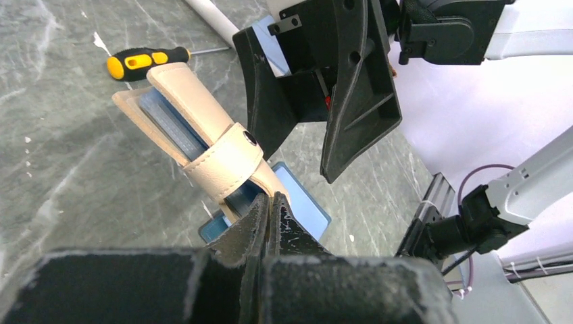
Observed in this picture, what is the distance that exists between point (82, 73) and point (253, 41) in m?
0.169

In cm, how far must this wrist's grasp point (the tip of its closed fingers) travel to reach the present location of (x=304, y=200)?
22.5

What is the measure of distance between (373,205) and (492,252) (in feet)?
1.612

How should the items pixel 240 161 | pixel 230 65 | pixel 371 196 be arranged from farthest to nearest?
pixel 371 196 → pixel 230 65 → pixel 240 161

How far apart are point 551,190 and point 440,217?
24.7 cm

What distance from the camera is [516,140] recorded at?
2.177 ft

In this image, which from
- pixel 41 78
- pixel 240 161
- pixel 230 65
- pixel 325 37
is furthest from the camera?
pixel 230 65

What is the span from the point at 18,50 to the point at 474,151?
2.772 ft

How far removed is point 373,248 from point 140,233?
0.323 meters

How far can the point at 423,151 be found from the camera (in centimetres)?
78.8

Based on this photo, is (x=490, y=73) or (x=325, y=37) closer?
(x=325, y=37)

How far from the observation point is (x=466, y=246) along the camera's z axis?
0.490m

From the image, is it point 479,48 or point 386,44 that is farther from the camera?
point 479,48

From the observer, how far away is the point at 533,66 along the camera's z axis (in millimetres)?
605

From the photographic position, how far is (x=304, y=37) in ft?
0.796

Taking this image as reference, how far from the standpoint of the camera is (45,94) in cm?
24.5

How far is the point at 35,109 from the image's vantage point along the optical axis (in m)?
0.235

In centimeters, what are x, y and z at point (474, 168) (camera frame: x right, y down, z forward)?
(47.9, 1.2, 73.3)

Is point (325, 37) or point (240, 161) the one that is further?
point (325, 37)

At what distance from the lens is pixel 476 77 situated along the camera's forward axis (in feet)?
2.183

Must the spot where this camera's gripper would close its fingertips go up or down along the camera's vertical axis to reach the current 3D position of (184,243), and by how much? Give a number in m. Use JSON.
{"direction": "down", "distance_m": 0.054}

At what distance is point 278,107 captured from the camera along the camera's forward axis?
268 mm

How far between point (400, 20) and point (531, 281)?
0.860m

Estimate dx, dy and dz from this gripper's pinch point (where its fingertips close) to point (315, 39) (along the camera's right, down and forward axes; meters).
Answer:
(0.029, -0.114, 0.076)

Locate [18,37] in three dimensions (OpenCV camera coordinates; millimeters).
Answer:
(-235, -111, 254)

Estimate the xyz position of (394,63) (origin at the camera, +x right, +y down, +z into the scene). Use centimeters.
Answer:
(28.0, -25.9, 75.0)

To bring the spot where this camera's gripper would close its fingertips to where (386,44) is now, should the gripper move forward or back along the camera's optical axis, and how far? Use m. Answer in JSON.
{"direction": "forward", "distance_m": 0.046}
